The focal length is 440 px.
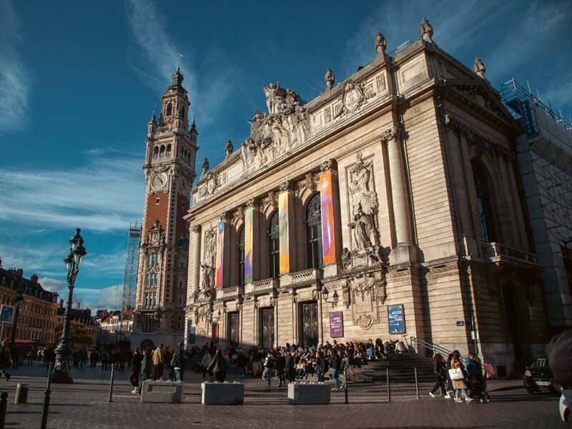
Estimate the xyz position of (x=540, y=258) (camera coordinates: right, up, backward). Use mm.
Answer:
(16757, -2891, -28844)

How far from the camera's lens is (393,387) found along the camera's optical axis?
1839 centimetres

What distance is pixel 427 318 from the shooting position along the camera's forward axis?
938 inches

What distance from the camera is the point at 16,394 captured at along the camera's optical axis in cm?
1241

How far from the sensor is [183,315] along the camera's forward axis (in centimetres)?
6681

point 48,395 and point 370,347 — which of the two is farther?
point 370,347

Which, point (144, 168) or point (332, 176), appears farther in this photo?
point (144, 168)

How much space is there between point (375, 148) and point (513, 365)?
48.4 ft

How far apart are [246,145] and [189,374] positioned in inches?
832

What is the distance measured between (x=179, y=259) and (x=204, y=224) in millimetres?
24287

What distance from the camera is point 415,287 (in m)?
24.2

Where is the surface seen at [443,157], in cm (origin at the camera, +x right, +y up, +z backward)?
(902, 325, -2509)

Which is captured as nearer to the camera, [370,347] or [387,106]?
[370,347]

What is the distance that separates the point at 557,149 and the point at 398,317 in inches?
759

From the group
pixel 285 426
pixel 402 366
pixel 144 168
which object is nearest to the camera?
pixel 285 426

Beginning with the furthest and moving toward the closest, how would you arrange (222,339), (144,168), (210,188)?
(144,168), (210,188), (222,339)

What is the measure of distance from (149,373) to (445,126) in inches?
822

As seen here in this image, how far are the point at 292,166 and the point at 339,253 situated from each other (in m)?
9.03

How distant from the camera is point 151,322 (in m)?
64.4

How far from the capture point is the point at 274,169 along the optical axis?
36562 mm

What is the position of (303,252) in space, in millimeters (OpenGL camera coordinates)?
(1337, -2866, -33500)

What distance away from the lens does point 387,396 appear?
1611 centimetres

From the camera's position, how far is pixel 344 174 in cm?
3036
